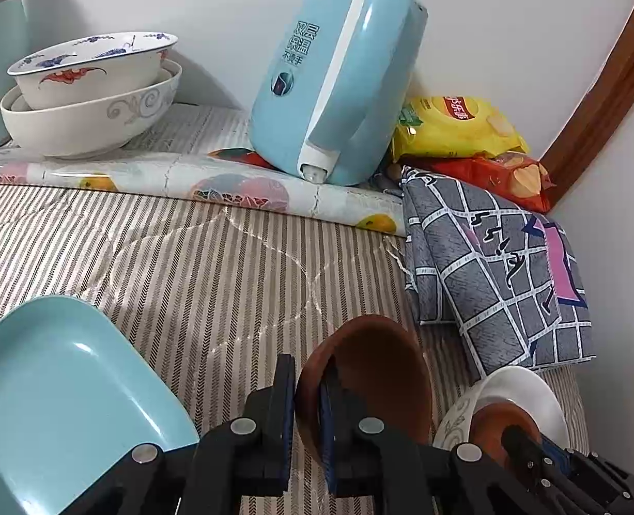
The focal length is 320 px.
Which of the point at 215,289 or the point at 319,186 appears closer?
the point at 215,289

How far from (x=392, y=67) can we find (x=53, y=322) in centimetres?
30.3

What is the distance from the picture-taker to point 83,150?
0.205 meters

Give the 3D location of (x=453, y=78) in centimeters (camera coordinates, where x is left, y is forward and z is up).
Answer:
(-19.1, 36.3, 25.4)

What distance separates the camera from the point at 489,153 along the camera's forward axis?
320 mm

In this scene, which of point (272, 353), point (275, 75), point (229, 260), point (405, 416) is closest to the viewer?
point (405, 416)

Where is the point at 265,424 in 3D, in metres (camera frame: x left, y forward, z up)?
(0.013, 0.075, -0.044)

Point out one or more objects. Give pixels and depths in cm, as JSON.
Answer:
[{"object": "patterned mat", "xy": [154, 178], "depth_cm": 22.6}, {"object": "blue kettle", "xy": [340, 80], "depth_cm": 17.9}, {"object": "teal plate", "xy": [46, 416], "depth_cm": 10.8}, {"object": "brown bowl", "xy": [376, 379], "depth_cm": 13.4}]

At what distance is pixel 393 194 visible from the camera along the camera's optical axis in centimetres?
30.2

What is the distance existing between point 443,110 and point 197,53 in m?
0.306

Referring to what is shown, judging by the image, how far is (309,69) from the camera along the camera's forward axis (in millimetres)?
227

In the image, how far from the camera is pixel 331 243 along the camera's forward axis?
0.271 meters

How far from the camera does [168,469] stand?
5.9 centimetres

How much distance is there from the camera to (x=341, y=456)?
0.066m

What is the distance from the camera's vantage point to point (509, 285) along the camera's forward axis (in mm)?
263

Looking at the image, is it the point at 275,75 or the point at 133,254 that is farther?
the point at 275,75

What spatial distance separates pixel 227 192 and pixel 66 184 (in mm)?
150

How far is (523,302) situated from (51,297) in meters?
0.372
